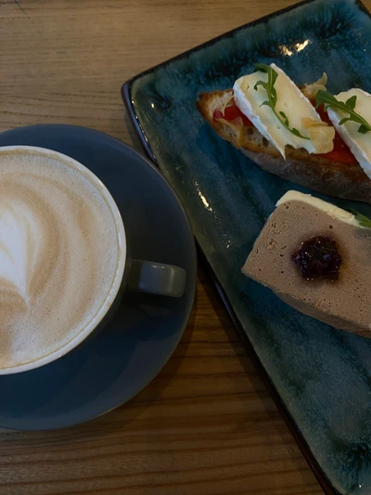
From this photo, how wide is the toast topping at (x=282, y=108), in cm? About 3.0 cm.
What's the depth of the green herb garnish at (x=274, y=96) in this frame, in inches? About 12.6 in.
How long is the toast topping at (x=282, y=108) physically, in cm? About 5.9 cm.
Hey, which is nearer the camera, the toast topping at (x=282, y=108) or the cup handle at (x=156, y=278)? The cup handle.
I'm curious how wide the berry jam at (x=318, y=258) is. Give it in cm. About 2.3 cm.
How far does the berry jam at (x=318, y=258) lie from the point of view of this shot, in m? About 0.310 m.
